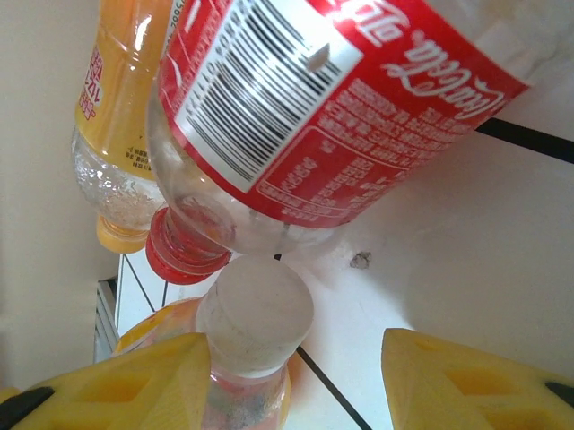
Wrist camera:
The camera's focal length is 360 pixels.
pixel (138, 32) distance from viewpoint ... 4 in.
farther from camera (pixel (19, 36) vs the white-capped bottle seen at (256, 313)) ... Pixel (19, 36).
pixel (437, 265) or pixel (101, 352) farther away ... Pixel (101, 352).
sensor-to-pixel (290, 262) distance ... 6 in.
